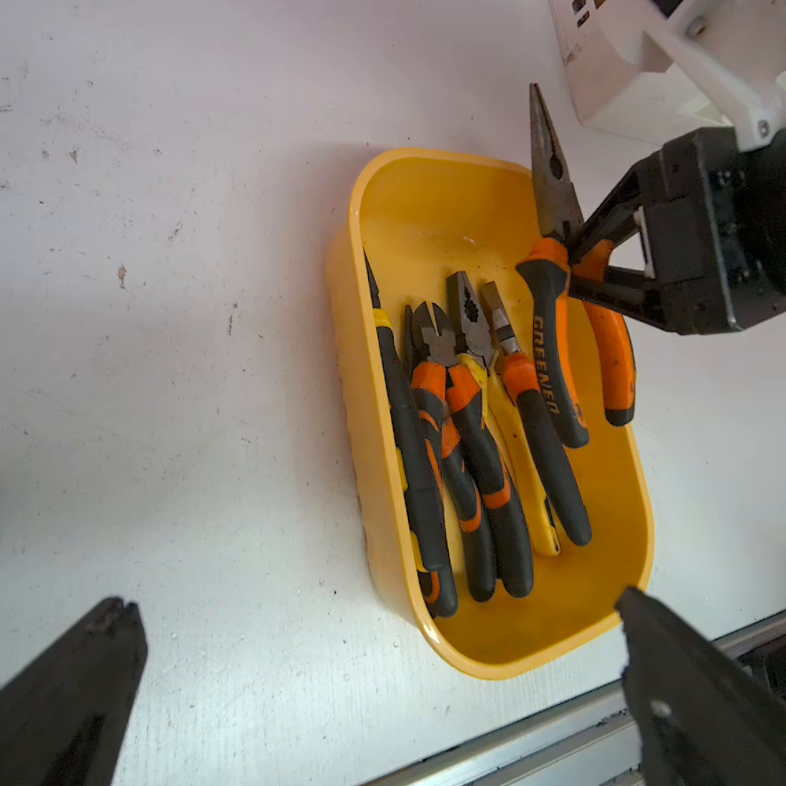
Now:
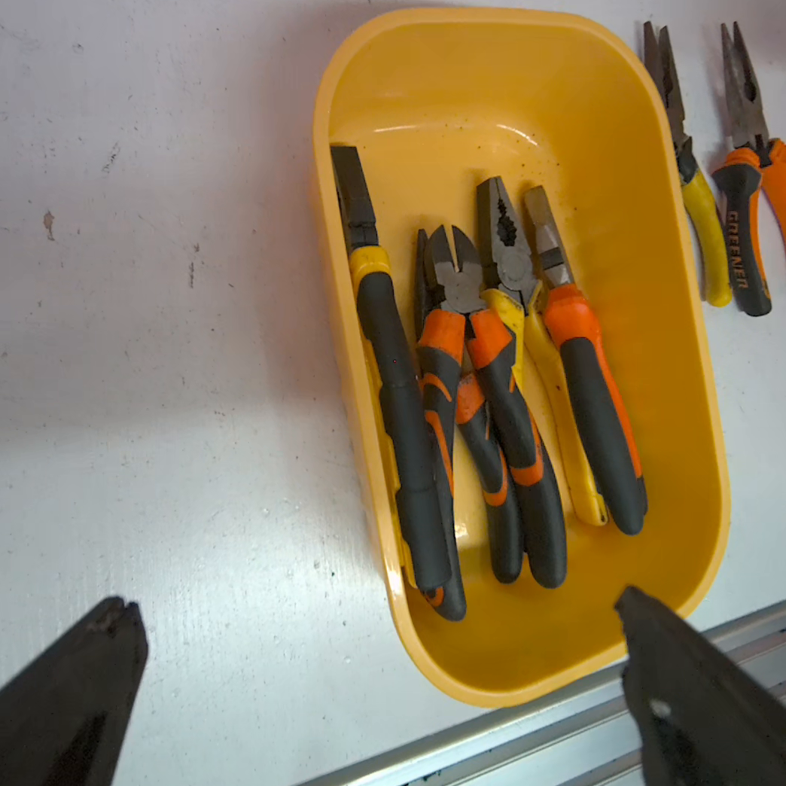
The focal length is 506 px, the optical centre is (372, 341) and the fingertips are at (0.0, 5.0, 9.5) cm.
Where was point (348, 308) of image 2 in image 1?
[373, 344]
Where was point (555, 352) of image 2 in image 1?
[511, 405]
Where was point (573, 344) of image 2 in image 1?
[526, 395]
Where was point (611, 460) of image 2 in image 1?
[564, 486]
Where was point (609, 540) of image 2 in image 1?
[562, 565]
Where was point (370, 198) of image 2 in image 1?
[373, 276]
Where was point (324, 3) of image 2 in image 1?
[336, 143]
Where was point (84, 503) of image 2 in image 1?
[126, 511]
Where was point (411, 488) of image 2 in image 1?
[416, 487]
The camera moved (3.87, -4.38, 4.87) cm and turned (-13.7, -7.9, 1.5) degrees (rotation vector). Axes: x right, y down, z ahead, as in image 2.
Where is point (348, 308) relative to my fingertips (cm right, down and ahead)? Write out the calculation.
In image 1: (373, 344)
Lens distortion: small
Corrected for the turn = (373, 344) rotated by (13.7, 7.9, -1.5) degrees = (443, 219)
Disparity in x = 443 - 348 = 95 px
Pixels from centre = 443 - 372 = 71 px
Depth = (focal length * move right - pixels from centre * move ahead) / disparity = (506 * 3.87 - 71 * 4.87) / 95 = (1958.22 - 345.77) / 95 = 1612.45 / 95 = 17.0 cm
Right of the camera = (x - centre x) * depth / focal length = (348 - 372) * 17.0 / 506 = -0.8 cm
Down from the camera = (y - centre y) * depth / focal length = (308 - 341) * 17.0 / 506 = -1.1 cm
Offset = (right, down, depth) - fingertips = (-0.8, -1.1, 17.0) - (0.0, 5.0, 9.5) = (-0.8, -6.1, 7.5) cm
Between the fingers? no
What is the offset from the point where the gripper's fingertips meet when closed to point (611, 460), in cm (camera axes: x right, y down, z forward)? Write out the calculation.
In image 1: (564, 486)
Lens distortion: small
Corrected for the turn = (564, 486) rotated by (13.7, 7.9, -1.5) degrees = (642, 360)
Disparity in y = 360 - 460 = -100 px
Pixels from centre = 360 - 341 = 19 px
Depth = (focal length * move down - pixels from centre * move ahead) / disparity = (506 * (-4.38) - 19 * 4.87) / (-100) = (-2216.28 - 92.53) / (-100) = -2308.81 / (-100) = 23.1 cm
Right of the camera: about 10.9 cm
Down from the camera: about 5.1 cm
Offset = (right, down, depth) - fingertips = (10.9, 5.1, 23.1) - (0.0, 5.0, 9.5) = (10.9, 0.1, 13.6) cm
Between the fingers? no
